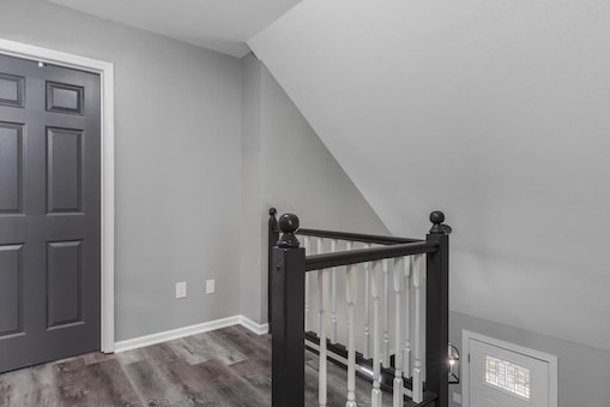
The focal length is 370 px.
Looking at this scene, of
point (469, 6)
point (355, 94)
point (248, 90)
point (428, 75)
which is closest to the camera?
point (469, 6)

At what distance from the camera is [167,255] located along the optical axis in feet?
9.73

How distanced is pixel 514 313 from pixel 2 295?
373cm

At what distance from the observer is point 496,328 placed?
326 cm

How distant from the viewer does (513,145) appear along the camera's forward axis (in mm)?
2108

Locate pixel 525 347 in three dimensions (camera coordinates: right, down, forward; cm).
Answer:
(187, 122, 308)

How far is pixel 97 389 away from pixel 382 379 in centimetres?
168

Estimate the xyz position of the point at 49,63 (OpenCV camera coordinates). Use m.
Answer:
(-1.70, -0.94, 2.51)

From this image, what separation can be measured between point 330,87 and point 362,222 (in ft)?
5.59

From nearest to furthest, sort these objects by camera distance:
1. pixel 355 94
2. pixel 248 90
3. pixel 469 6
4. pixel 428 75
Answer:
pixel 469 6 → pixel 428 75 → pixel 355 94 → pixel 248 90

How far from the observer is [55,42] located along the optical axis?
8.22ft

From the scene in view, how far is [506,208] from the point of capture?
2466 mm

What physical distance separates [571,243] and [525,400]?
5.57 ft

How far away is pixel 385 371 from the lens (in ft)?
6.75

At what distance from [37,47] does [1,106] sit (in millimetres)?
445

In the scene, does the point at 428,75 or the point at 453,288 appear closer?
the point at 428,75

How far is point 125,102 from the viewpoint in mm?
2761

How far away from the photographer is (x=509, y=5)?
1650 mm

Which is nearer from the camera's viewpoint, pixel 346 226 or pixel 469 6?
pixel 469 6

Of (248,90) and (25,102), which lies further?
(248,90)

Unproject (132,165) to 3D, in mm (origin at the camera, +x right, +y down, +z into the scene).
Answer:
(-1291, -288, 2797)

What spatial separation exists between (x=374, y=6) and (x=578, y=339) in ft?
9.23

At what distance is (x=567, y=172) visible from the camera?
2.02m
